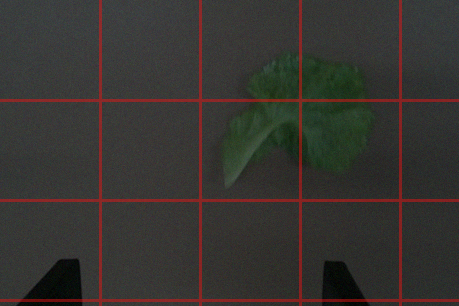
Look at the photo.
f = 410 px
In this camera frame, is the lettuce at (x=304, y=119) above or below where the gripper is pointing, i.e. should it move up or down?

up

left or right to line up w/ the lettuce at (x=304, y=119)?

right

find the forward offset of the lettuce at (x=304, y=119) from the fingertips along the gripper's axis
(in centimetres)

around 24.4 cm

